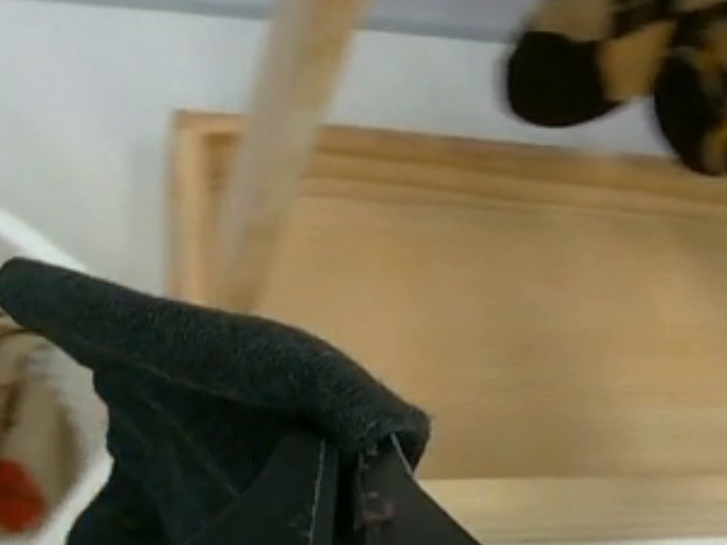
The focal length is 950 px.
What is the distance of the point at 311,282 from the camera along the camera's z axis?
54.0cm

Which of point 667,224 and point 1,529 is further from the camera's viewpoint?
point 667,224

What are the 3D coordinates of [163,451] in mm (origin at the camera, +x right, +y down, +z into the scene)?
(-38, 34, 179)

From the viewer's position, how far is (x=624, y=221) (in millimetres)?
642

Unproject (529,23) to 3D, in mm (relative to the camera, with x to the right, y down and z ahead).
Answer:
(77, -116, 447)

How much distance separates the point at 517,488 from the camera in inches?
17.48

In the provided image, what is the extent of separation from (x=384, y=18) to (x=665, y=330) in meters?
0.315

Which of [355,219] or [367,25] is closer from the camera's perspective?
[355,219]

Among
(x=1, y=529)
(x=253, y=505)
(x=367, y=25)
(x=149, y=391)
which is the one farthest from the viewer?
(x=367, y=25)

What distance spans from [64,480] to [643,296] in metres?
0.375

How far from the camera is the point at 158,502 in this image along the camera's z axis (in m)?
0.186

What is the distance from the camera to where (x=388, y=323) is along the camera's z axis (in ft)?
1.763

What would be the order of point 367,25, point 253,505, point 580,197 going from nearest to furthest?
1. point 253,505
2. point 580,197
3. point 367,25

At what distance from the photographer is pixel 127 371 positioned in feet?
0.583

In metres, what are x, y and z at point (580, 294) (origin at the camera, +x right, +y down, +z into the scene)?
(0.135, 0.014, 0.593)

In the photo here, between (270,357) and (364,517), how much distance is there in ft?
0.154

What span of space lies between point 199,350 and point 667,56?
0.374 m

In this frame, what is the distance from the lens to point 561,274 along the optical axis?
59.7 centimetres

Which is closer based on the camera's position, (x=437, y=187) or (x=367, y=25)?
(x=437, y=187)

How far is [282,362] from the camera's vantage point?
139 mm

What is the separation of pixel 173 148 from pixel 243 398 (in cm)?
38.3

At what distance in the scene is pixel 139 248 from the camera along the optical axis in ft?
1.727

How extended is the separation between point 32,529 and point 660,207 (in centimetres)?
44.9
